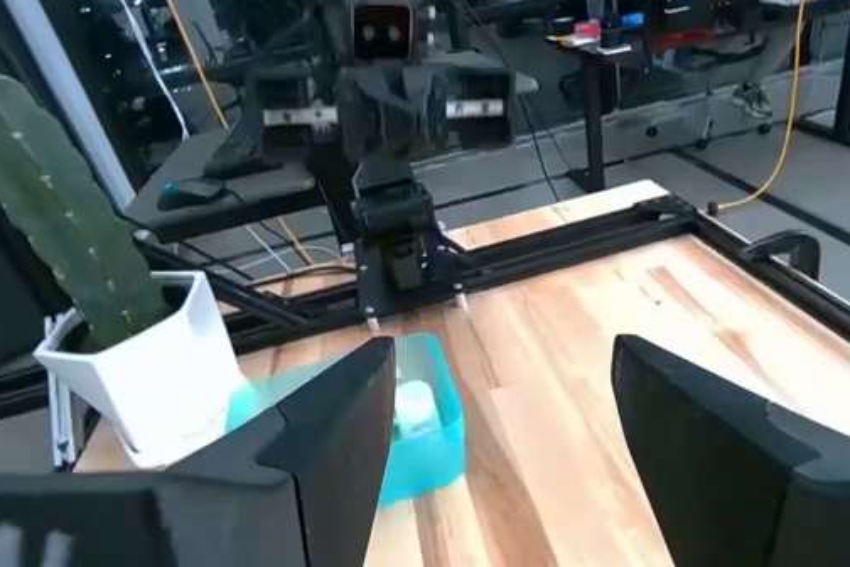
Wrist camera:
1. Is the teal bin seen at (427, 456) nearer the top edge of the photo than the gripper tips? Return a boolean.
false
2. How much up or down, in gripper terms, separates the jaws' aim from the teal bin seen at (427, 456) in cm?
22.0 down
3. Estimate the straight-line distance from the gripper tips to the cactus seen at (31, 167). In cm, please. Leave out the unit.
44.8
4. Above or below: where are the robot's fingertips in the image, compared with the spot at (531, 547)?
above
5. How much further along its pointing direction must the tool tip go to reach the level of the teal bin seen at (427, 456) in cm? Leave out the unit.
23.2
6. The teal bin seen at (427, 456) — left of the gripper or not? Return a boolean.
true
